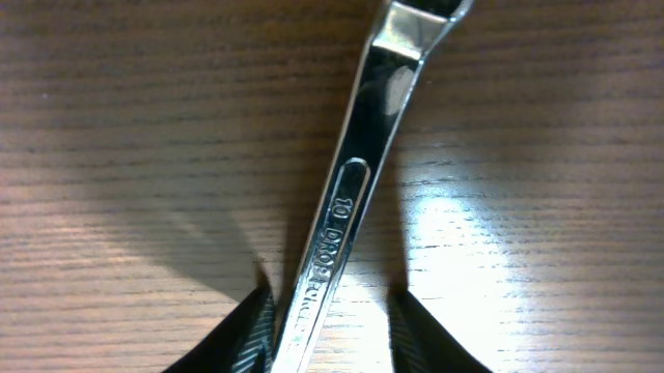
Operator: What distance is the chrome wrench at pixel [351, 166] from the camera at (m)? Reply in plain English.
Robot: Seen from the camera, the chrome wrench at pixel [351, 166] lies at a depth of 0.068 metres.
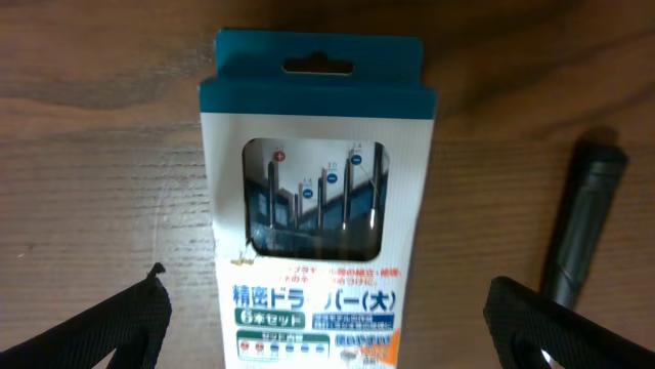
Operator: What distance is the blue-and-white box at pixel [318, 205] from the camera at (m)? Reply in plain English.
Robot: Seen from the camera, the blue-and-white box at pixel [318, 205] lies at a depth of 0.123 metres.
